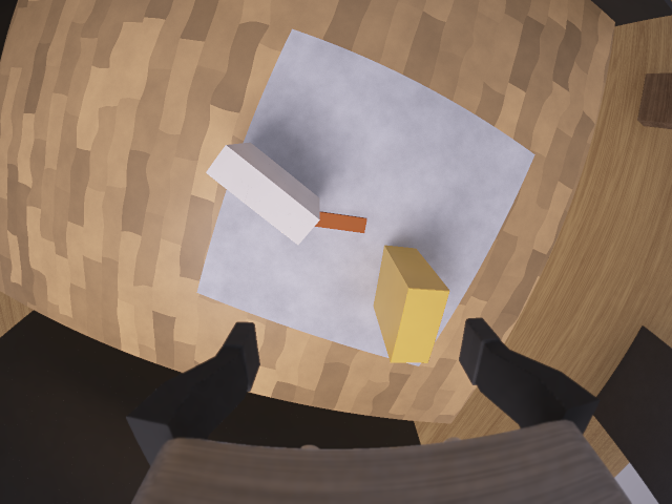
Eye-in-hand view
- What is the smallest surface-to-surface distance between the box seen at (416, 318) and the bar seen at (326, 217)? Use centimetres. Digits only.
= 3.6
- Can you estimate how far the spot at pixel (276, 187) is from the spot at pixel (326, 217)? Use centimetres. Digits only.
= 14.3
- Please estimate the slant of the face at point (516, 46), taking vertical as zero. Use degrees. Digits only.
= 90
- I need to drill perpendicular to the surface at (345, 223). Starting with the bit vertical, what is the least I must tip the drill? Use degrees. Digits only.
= 0
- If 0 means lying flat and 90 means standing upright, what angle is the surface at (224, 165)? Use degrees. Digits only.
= 0
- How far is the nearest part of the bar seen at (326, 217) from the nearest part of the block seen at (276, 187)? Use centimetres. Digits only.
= 0.8
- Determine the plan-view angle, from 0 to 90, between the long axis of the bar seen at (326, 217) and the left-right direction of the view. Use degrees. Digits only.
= 9
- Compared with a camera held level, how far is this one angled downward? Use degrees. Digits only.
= 70
